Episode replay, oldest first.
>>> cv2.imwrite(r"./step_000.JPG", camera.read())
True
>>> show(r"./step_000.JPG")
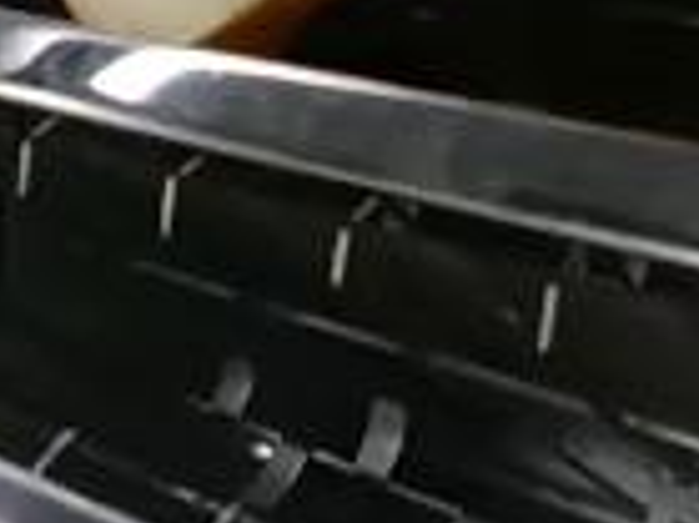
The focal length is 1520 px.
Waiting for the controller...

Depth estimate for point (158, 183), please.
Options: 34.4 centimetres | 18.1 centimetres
18.1 centimetres
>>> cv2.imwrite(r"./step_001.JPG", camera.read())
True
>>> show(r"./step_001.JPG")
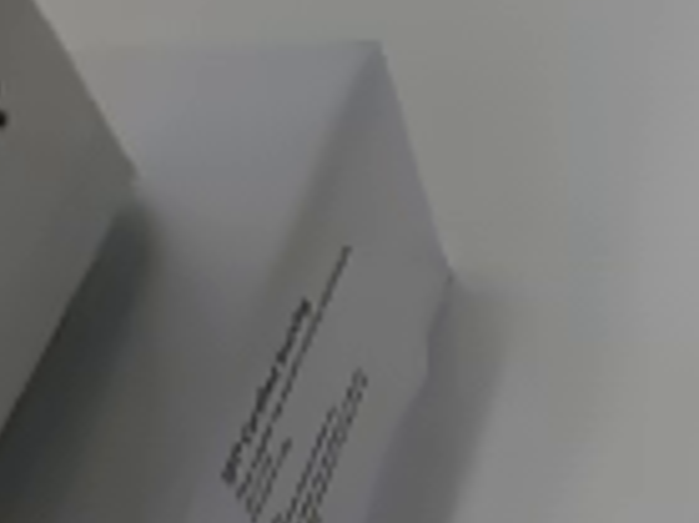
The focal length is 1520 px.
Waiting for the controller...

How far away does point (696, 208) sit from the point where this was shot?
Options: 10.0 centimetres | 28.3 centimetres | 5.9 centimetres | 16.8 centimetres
28.3 centimetres
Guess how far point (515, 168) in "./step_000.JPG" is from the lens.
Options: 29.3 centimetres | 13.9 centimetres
13.9 centimetres
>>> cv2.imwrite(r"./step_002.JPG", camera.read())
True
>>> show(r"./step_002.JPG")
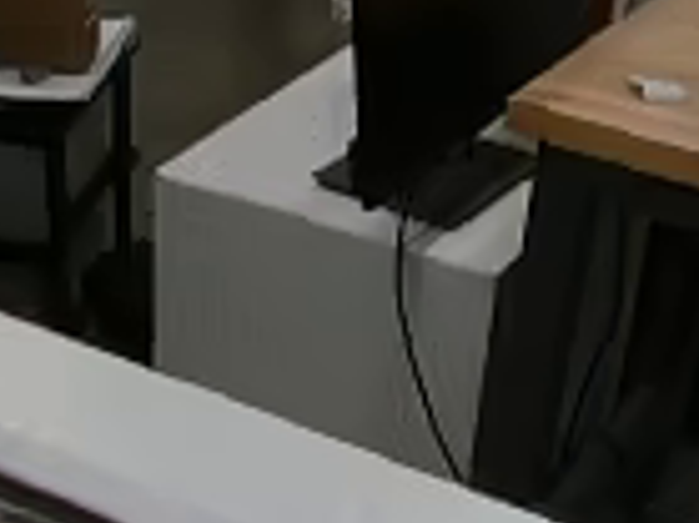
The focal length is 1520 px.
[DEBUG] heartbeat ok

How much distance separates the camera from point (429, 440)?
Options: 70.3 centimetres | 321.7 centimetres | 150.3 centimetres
150.3 centimetres
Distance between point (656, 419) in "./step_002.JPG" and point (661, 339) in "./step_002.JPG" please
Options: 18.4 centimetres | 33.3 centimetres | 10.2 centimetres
10.2 centimetres
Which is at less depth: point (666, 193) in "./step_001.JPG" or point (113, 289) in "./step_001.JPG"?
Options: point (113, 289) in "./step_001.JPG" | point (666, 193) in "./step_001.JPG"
point (113, 289) in "./step_001.JPG"
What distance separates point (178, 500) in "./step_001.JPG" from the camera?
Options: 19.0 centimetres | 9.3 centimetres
19.0 centimetres
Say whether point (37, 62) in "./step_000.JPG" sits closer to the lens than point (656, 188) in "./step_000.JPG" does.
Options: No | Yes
No
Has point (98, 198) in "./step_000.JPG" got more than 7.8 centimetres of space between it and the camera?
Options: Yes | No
Yes
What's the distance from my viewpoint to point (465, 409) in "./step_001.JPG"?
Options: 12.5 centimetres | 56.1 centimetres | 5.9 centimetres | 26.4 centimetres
26.4 centimetres
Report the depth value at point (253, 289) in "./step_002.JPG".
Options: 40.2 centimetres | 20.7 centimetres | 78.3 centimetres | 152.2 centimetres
152.2 centimetres
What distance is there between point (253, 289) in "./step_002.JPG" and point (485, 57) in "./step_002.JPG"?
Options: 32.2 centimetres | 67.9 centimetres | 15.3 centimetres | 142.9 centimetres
32.2 centimetres
